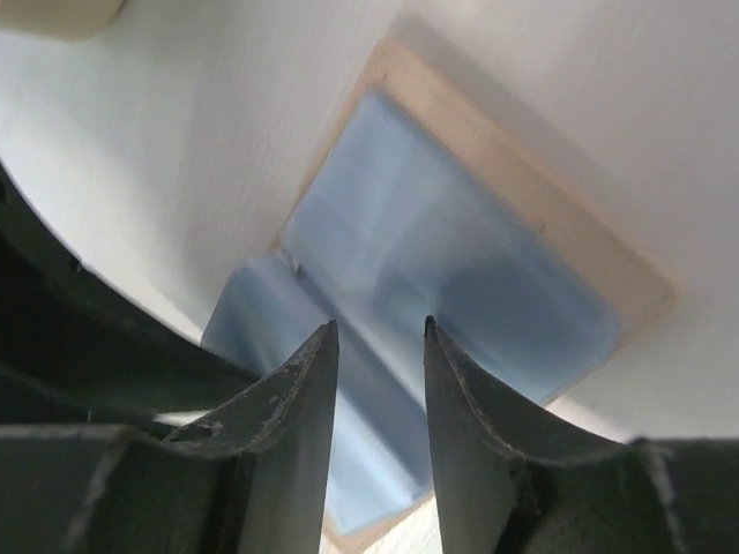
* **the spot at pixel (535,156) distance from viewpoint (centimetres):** 13.2
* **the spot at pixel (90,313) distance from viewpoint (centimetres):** 15.2
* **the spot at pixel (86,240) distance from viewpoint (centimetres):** 24.9
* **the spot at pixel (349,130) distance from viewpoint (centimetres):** 15.9
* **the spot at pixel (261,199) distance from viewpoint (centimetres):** 18.6
